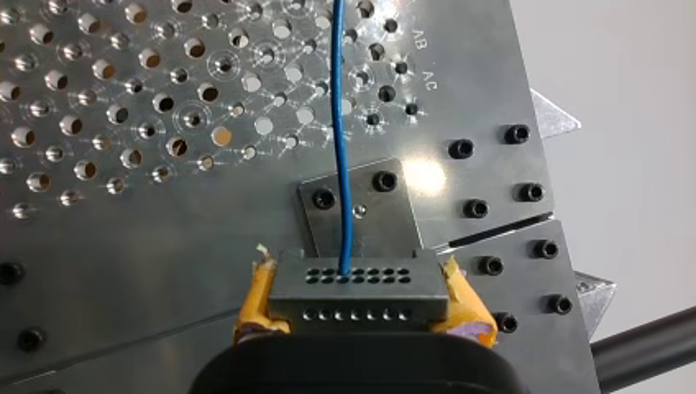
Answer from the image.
A string stretched from the surface at (540, 227) to the surface at (253, 240) would measure 14.4 cm.
Of the surface at (214, 247) and the surface at (421, 306), the one in front from the camera's view is the surface at (421, 306).
The depth of the surface at (348, 22) is 23.1 cm.
From where the picture was taken, the surface at (91, 133) is about 21.7 cm away.
The surface at (540, 227) is at a depth of 25.2 cm.
The segment joining the surface at (96, 293) and the surface at (214, 247) has a length of 5.5 cm.
